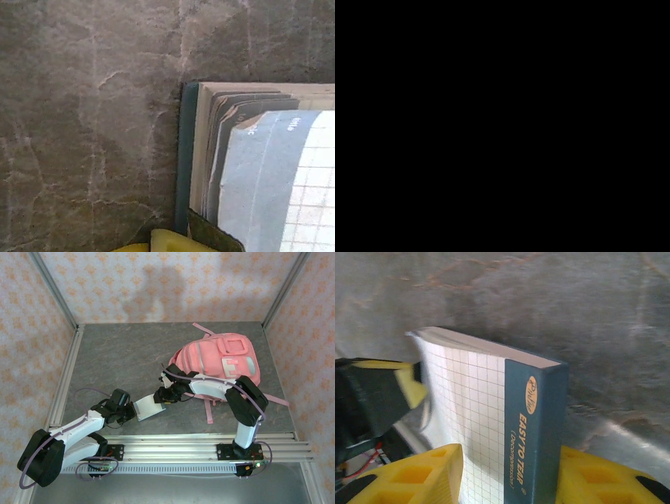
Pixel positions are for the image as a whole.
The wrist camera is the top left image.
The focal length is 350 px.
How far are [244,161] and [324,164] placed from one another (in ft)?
0.056

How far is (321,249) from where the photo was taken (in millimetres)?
86

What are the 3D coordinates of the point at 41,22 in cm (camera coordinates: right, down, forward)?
(-2.5, -2.0, 6.7)

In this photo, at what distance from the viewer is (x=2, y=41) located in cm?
6.4

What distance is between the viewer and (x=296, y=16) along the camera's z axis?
0.321ft

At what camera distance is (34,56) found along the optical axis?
0.222 feet

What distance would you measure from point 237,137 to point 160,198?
3.1 centimetres

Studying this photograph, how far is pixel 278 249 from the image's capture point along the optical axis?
8.5 cm

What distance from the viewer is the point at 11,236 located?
75 millimetres

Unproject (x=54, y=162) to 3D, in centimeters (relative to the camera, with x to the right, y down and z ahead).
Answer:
(-2.5, 0.8, 7.5)

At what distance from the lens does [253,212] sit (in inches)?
3.11

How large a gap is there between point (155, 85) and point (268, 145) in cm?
2.9

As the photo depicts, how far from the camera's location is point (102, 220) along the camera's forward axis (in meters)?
0.085

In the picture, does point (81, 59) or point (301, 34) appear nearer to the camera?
point (81, 59)

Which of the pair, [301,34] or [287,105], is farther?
[301,34]

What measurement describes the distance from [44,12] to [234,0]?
46mm

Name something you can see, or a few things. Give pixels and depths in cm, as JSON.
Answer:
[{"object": "notepad", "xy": [330, 208], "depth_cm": 8.1}]
